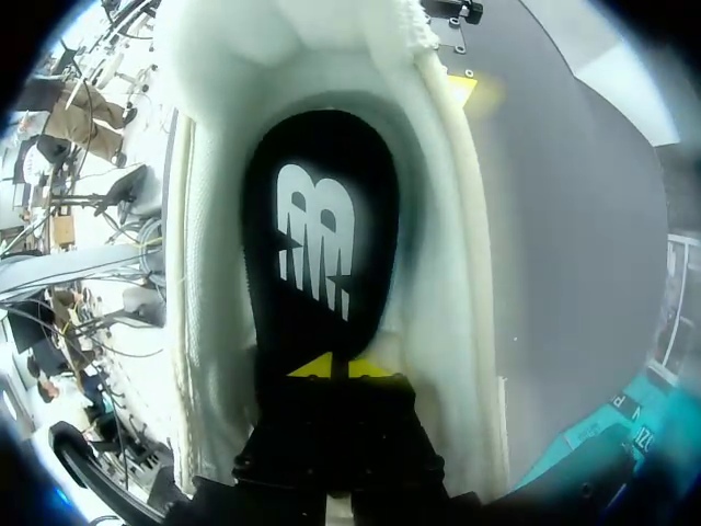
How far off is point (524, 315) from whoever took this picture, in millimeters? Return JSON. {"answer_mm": 114}
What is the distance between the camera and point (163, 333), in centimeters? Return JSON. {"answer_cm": 67.2}
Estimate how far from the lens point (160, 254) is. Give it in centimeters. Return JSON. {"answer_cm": 73.3}
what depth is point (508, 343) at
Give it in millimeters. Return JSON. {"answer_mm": 118}
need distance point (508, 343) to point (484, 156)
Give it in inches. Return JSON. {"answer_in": 4.7}
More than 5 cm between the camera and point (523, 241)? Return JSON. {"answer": true}
